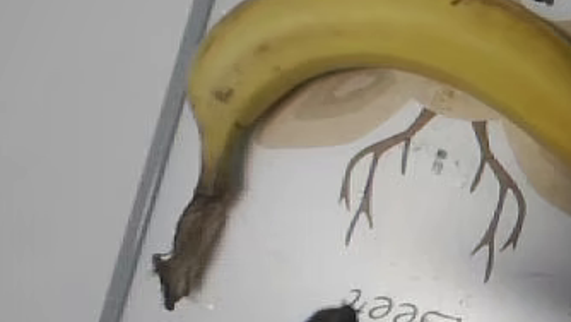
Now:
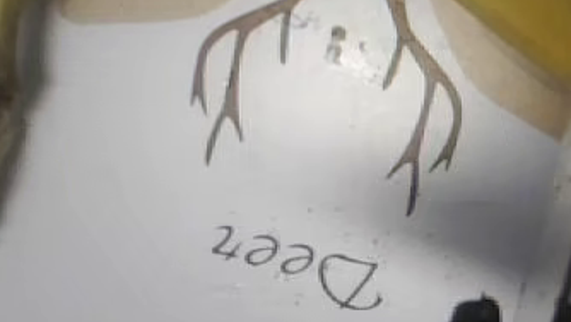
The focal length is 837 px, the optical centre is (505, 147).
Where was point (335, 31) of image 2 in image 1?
[439, 153]
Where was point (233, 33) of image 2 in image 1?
[370, 154]
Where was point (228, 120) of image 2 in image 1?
[363, 214]
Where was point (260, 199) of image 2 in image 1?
[382, 270]
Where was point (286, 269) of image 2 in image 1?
out of view
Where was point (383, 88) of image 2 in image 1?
[470, 191]
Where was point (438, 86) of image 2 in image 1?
[508, 190]
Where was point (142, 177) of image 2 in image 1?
[301, 254]
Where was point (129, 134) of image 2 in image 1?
[295, 223]
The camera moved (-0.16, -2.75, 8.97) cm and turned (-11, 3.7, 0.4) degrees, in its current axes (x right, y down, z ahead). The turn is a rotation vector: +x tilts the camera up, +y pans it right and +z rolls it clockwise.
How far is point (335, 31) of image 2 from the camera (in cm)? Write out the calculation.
Same point in image 1: (439, 153)
Lens distortion: small
Corrected for the turn = (439, 153) rotated by (11, -3.7, -0.4) degrees = (382, -9)
Disparity in x = 382 − 335 = 47 px
Pixels from centre = 382 − 505 = -123 px
Depth = (focal length × move right − pixels from centre × move ahead) ÷ disparity = (837 × (-0.16) − (-123) × 8.97) ÷ 47 = (-133.92 − (-1103.31)) ÷ 47 = 969.39 ÷ 47 = 20.6 cm
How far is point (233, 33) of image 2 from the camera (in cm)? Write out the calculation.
Same point in image 1: (370, 154)
Lens distortion: small
Corrected for the turn = (370, 154) rotated by (11, -3.7, -0.4) degrees = (310, -8)
Disparity in x = 310 − 233 = 77 px
Pixels from centre = 310 − 505 = -195 px
Depth = (focal length × move right − pixels from centre × move ahead) ÷ disparity = (837 × (-0.16) − (-195) × 8.97) ÷ 77 = (-133.92 − (-1749.15)) ÷ 77 = 1615.23 ÷ 77 = 21.0 cm
